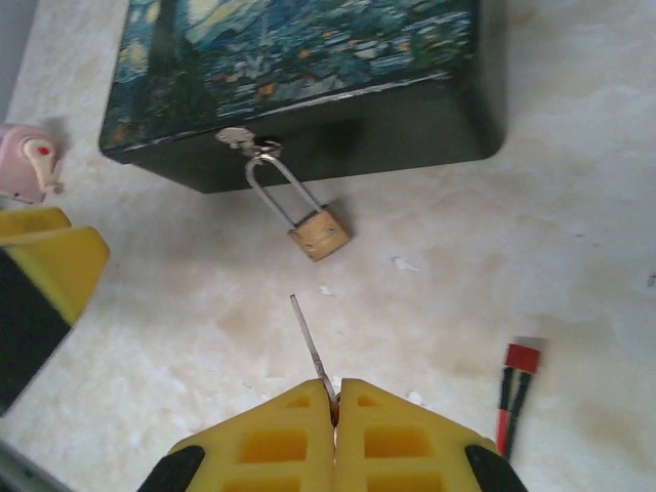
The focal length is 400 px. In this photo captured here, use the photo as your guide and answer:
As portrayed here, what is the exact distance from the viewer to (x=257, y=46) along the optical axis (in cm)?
20.3

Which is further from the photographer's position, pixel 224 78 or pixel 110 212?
pixel 110 212

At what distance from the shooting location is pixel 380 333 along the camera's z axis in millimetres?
229

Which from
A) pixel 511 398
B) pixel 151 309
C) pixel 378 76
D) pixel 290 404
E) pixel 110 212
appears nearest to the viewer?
pixel 290 404

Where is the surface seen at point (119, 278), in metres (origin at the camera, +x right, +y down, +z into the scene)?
(-0.193, 0.026, 0.371)

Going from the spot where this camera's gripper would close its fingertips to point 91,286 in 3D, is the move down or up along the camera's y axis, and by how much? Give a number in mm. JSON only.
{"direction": "up", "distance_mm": 21}

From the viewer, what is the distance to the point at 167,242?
34.5cm

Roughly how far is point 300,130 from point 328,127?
15 millimetres

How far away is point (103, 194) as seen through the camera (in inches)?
16.40

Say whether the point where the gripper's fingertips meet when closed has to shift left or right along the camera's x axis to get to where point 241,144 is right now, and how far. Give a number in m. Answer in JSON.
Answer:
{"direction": "left", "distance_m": 0.047}

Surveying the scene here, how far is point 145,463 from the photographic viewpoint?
0.999ft

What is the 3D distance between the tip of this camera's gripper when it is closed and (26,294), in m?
0.11

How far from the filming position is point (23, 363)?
0.14 meters

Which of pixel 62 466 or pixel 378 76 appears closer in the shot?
pixel 378 76

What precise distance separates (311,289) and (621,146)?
0.594ft

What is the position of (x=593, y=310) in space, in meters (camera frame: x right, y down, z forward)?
(0.119, 0.027, 0.179)

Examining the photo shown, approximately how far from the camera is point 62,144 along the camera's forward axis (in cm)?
49.2

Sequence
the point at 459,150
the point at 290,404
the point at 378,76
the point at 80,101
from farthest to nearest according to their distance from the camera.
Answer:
the point at 80,101 > the point at 459,150 > the point at 378,76 > the point at 290,404

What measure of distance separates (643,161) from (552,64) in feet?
0.23

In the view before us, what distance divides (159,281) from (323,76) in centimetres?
23.9

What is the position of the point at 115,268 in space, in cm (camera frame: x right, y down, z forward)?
(-20.0, 1.7, 37.7)

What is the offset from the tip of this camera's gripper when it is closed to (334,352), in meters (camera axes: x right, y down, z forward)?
(0.003, 0.026, 0.148)

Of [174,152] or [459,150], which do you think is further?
[174,152]

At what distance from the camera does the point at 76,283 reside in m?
0.15

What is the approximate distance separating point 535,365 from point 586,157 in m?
0.10

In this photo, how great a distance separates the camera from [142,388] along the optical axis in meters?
0.32

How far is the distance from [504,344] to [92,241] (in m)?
0.19
